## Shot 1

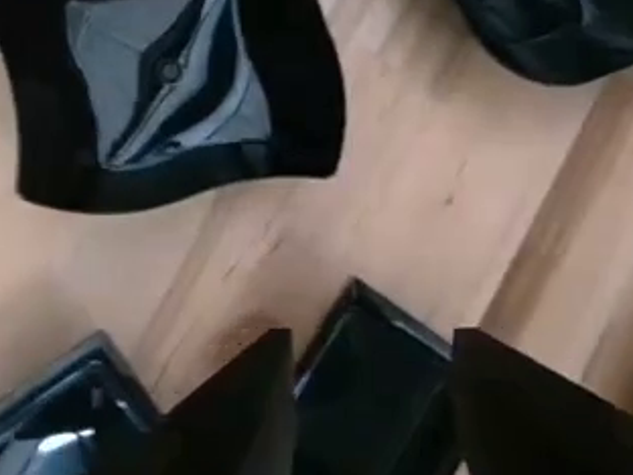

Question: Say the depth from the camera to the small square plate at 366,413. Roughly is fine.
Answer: 21 centimeters.

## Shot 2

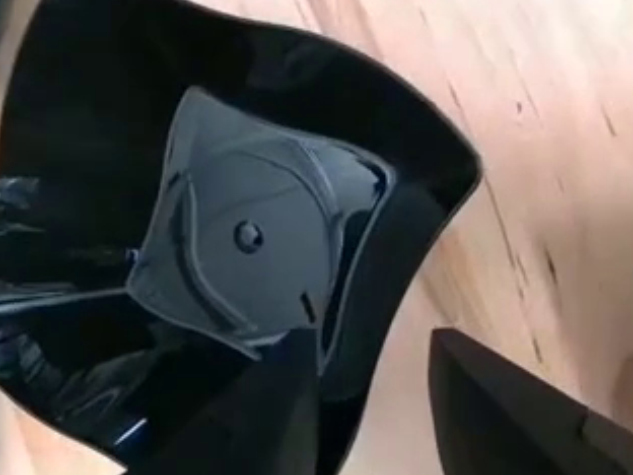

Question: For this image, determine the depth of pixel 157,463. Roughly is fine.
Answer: 6 centimeters.

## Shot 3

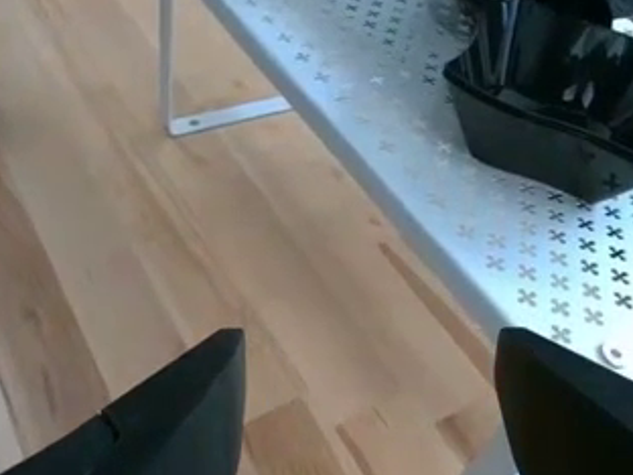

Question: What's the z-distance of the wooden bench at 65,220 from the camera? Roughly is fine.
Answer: 39 centimeters.

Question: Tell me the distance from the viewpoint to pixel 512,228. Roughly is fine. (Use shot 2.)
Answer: 13 centimeters.

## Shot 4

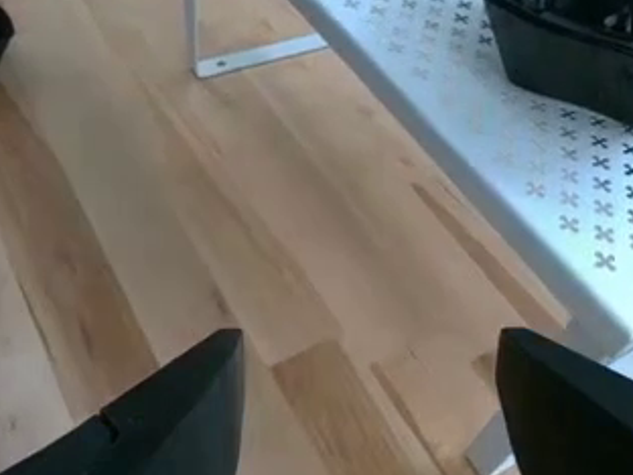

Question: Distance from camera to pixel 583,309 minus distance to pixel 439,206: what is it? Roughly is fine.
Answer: -20 centimeters.

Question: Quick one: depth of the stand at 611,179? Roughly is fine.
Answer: 22 centimeters.

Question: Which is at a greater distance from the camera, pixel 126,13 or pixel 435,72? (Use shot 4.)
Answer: Pixel 126,13.

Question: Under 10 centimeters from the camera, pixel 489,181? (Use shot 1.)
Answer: No.

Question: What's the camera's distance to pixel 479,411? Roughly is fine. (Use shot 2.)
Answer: 8 centimeters.

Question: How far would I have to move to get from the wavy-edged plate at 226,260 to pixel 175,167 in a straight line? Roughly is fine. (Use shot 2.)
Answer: 2 centimeters.

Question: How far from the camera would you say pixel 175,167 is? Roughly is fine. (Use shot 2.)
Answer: 13 centimeters.

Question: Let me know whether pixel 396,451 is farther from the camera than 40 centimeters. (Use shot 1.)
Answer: No.

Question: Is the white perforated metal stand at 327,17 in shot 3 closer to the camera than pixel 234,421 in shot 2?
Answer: No.

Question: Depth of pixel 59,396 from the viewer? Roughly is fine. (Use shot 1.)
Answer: 18 centimeters.

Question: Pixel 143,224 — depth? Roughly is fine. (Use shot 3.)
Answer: 39 centimeters.

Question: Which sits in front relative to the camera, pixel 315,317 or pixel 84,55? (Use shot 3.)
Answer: Pixel 315,317.

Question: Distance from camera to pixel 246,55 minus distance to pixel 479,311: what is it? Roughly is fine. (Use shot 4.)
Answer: 11 centimeters.

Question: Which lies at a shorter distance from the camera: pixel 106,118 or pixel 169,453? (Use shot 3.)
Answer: Pixel 169,453.

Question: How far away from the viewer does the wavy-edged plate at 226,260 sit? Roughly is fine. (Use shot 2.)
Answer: 13 centimeters.

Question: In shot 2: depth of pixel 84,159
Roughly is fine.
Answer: 13 centimeters.

